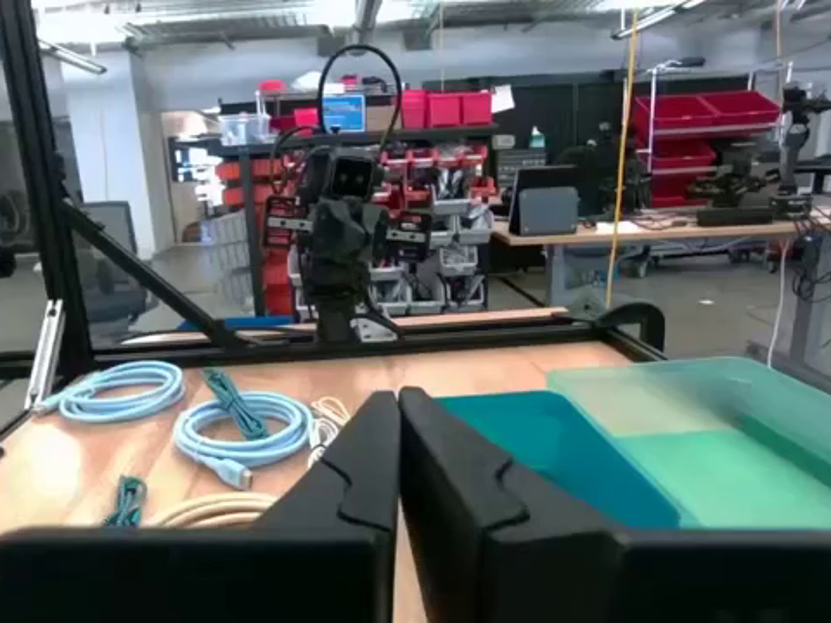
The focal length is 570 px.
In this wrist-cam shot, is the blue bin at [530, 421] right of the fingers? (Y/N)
Y
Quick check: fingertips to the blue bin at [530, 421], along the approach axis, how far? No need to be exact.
0.29 m
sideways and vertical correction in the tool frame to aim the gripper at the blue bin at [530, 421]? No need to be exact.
right by 0.14 m / down by 0.18 m
